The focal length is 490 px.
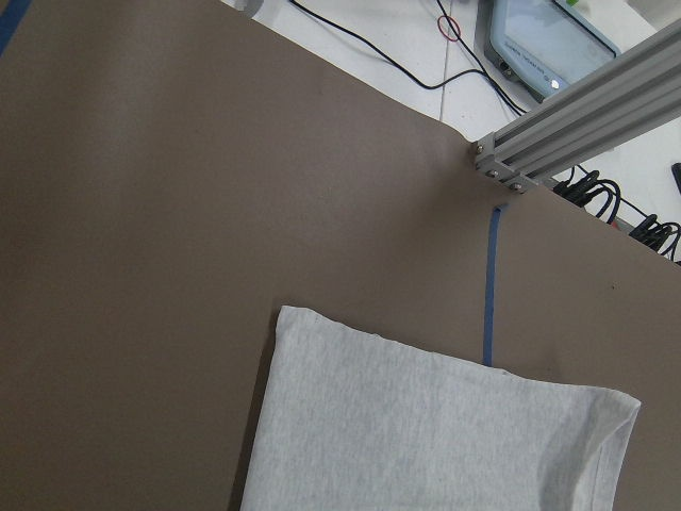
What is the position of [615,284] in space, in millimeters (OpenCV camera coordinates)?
(304, 29, 547)

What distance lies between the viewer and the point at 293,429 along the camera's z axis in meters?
0.31

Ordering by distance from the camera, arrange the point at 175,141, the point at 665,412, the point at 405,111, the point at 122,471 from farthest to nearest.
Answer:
the point at 665,412
the point at 405,111
the point at 175,141
the point at 122,471

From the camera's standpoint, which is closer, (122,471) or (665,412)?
(122,471)

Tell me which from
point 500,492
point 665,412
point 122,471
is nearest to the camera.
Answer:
point 122,471

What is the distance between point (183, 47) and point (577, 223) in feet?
1.41

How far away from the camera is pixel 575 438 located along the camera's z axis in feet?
1.44

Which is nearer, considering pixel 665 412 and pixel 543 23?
pixel 665 412

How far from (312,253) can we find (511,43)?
0.54m

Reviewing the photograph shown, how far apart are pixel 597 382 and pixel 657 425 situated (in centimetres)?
10.0

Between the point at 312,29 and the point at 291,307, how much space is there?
1.226 ft

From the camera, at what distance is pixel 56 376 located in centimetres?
25.7

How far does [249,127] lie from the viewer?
36.0 cm

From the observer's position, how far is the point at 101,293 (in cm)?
27.9

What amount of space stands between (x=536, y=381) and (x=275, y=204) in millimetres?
276

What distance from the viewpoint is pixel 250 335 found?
31.6 centimetres

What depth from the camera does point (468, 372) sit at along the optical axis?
398 mm

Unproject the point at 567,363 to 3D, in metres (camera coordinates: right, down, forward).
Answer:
(0.214, 0.099, 0.468)

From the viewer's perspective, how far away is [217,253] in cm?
32.0

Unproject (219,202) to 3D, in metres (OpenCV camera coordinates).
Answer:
(-0.081, -0.037, 0.331)

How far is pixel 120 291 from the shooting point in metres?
0.28

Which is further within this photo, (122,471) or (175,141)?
(175,141)

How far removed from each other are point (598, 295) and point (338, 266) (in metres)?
0.32
